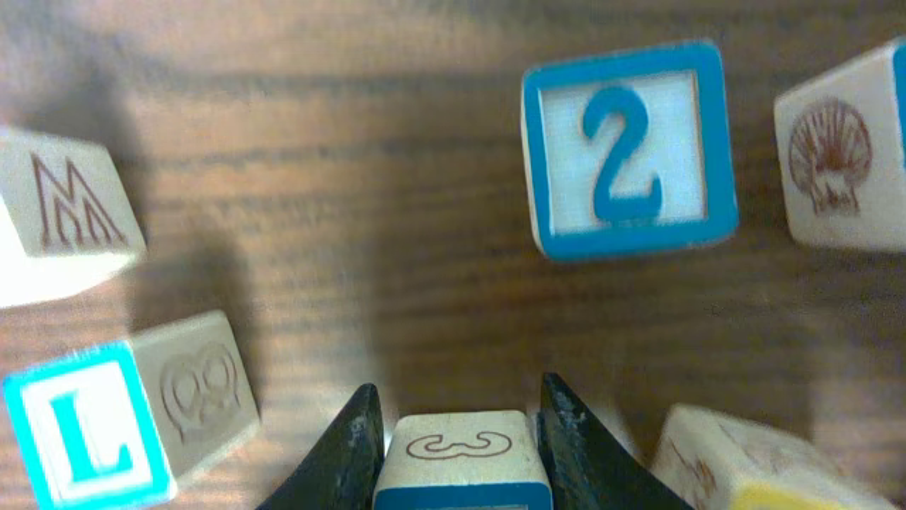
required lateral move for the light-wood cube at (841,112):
right
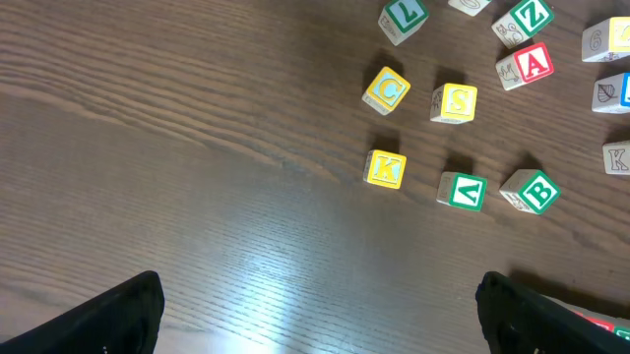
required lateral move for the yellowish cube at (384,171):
right
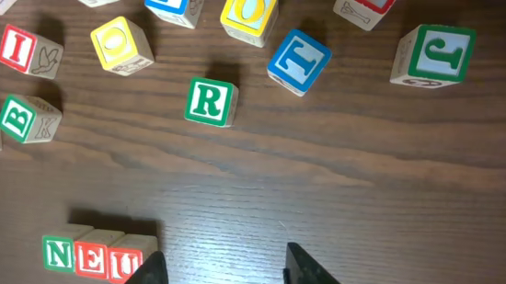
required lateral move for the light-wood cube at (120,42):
left
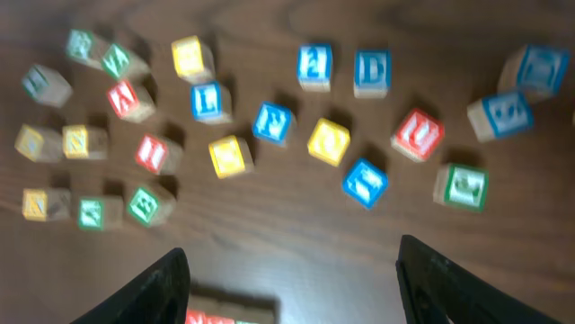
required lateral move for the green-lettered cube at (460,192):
right
